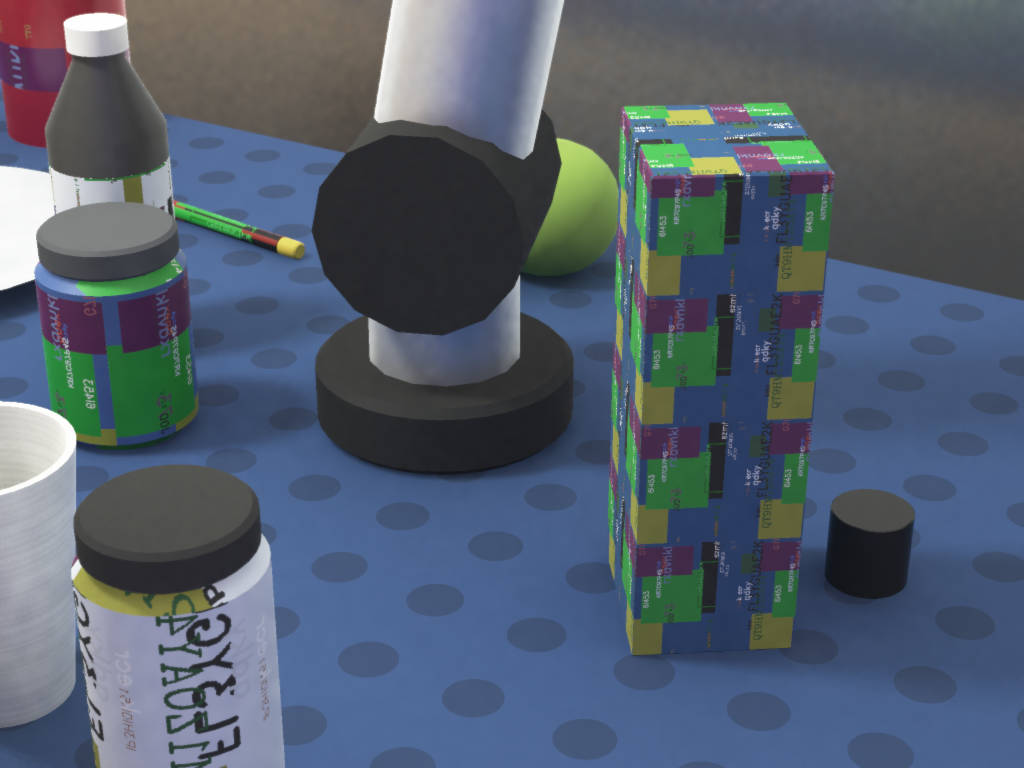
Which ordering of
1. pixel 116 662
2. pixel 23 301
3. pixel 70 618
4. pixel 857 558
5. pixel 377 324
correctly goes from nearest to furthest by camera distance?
pixel 116 662 → pixel 70 618 → pixel 857 558 → pixel 377 324 → pixel 23 301

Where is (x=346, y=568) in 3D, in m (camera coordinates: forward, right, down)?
(0.775, -0.071, 0.079)

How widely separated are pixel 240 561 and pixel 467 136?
0.288 m

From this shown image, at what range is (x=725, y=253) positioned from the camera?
642 millimetres

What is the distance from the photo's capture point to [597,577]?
2.524ft

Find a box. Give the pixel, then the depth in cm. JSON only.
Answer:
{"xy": [714, 372], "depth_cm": 66.4}

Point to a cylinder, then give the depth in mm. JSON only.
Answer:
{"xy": [869, 543], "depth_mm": 743}

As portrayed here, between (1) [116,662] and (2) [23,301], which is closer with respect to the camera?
(1) [116,662]

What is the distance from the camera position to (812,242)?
643 millimetres

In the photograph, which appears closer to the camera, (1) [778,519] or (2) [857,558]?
(1) [778,519]

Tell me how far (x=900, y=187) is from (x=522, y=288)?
43.5 cm

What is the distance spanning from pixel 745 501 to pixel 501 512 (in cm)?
15.7

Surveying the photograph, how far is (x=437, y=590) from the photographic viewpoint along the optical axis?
76.0 centimetres

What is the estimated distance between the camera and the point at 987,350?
3.165ft

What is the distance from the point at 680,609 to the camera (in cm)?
71.0

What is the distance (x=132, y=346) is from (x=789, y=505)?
321mm

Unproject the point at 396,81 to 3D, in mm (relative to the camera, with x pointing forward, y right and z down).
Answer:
(796, -51, -132)

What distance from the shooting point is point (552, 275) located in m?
1.036

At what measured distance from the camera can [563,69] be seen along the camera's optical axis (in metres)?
1.461
